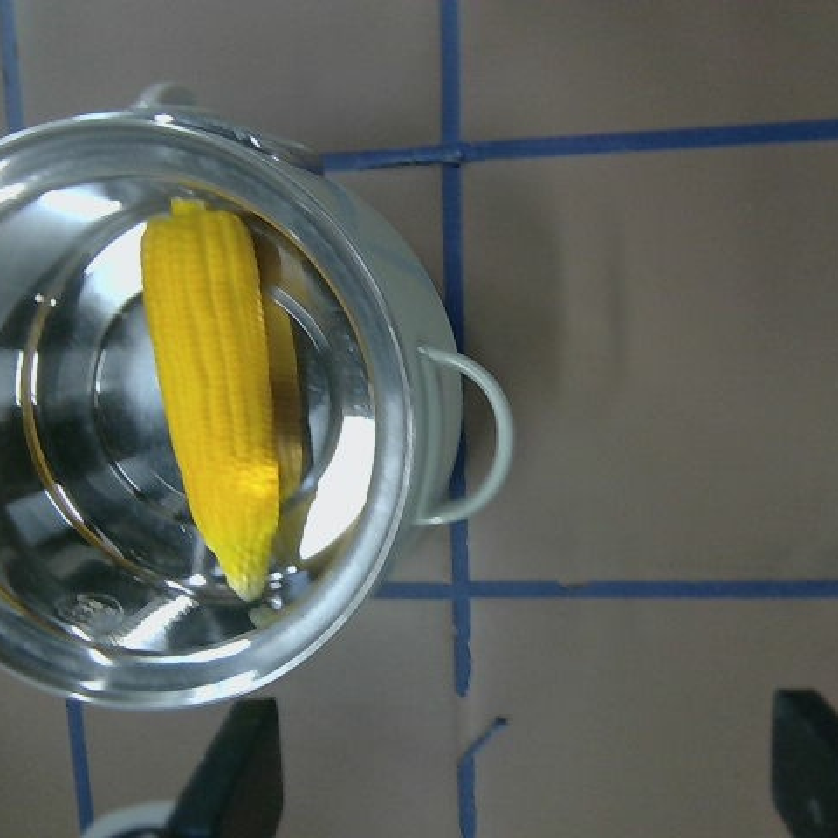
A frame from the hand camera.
**Question:** Which way in the onboard image, up or down, gets the tool pointing at the corn near column 203, row 297?
**Answer:** up

**Question:** Quick one: depth of the corn near column 203, row 297?
**Answer:** 35.2 cm

**Question:** Find the left/right offset of the corn near column 203, row 297 relative to the tips of the gripper.
**Answer:** left 12.6 cm

